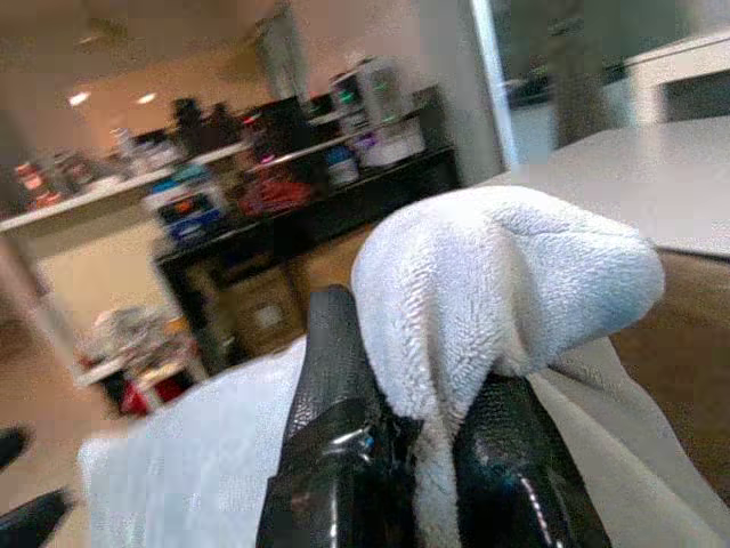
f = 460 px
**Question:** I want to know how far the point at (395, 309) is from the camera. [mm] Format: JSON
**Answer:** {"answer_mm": 64}

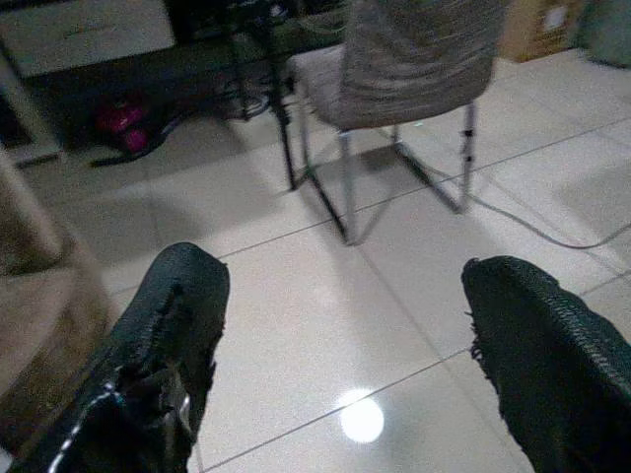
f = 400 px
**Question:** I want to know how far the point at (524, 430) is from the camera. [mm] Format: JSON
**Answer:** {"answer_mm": 76}

